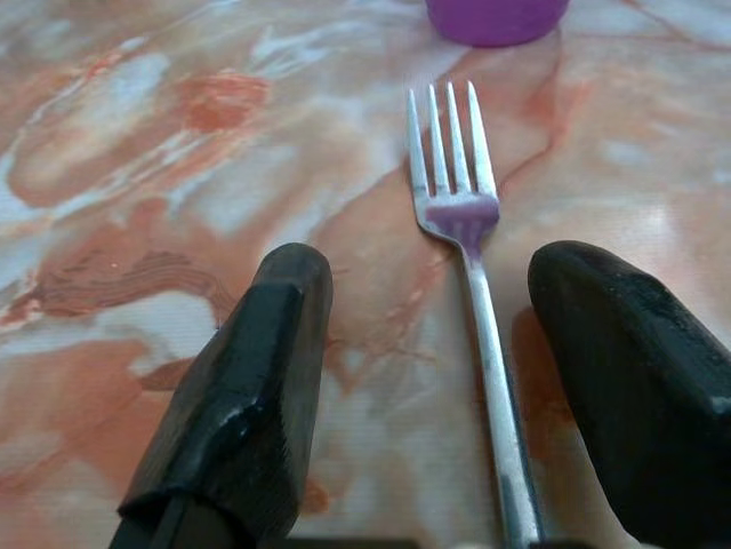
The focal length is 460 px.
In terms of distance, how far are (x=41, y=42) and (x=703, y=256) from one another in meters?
0.32

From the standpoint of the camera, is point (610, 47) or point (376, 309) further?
point (610, 47)

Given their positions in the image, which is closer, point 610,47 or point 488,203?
point 488,203

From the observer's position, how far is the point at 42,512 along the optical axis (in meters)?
0.10

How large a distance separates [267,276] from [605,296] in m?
0.06

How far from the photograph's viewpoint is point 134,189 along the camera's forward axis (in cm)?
16.0

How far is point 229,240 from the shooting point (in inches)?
5.48

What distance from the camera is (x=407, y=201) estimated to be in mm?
139

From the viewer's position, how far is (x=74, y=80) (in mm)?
216

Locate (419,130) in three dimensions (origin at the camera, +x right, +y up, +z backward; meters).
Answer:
(0.018, 0.048, -0.157)

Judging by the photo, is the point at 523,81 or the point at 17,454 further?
the point at 523,81

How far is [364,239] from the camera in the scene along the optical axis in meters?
0.13

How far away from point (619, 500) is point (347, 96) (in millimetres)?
155

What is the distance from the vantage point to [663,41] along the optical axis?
0.17 metres

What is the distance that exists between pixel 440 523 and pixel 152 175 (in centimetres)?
14.5

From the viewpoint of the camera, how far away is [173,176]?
0.16m

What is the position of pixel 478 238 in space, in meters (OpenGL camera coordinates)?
(0.030, 0.009, -0.125)
